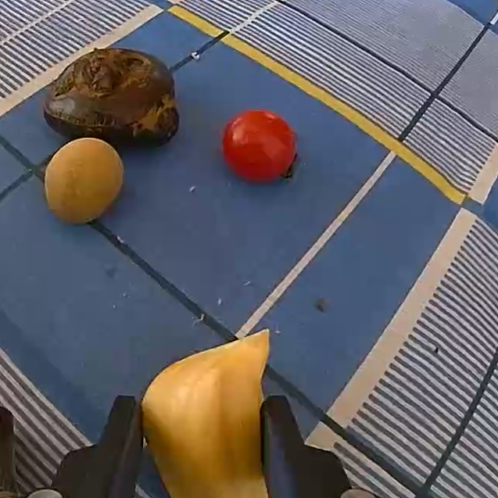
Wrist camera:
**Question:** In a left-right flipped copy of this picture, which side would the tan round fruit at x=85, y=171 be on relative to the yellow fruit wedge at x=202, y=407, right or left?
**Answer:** right

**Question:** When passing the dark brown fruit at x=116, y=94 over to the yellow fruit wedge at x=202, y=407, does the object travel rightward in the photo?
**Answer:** yes

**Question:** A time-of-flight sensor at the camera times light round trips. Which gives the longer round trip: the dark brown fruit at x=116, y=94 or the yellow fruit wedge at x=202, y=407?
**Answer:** the dark brown fruit

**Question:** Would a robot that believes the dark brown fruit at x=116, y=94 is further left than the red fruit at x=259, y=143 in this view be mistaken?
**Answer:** no

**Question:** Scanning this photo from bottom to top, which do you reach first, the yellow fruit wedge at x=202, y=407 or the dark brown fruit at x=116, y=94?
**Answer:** the yellow fruit wedge

